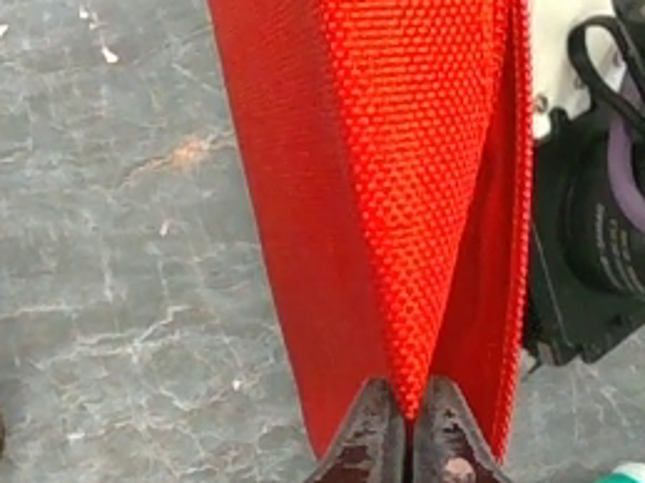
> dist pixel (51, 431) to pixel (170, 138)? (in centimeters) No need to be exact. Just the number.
14
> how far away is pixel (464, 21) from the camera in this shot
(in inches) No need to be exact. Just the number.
5
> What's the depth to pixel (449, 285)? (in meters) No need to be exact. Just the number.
0.15
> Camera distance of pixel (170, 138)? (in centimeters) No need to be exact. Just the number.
47
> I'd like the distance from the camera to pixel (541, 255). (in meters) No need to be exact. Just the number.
0.34
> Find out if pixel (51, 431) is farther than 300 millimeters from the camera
yes
